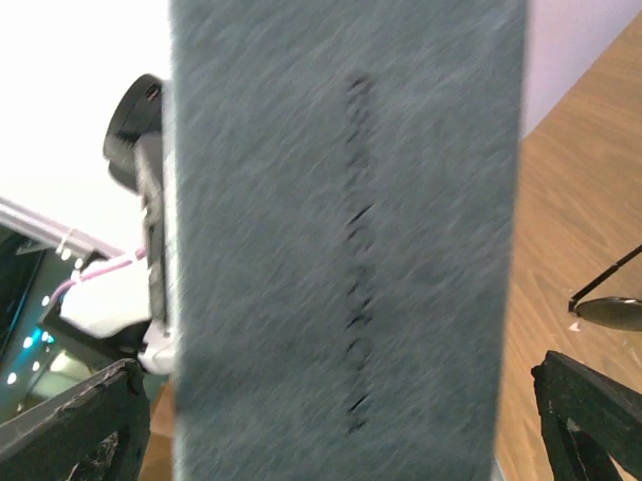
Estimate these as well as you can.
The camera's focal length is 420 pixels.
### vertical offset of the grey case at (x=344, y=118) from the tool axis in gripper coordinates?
up by 0.057 meters

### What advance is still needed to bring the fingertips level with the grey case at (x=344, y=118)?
~0.012 meters

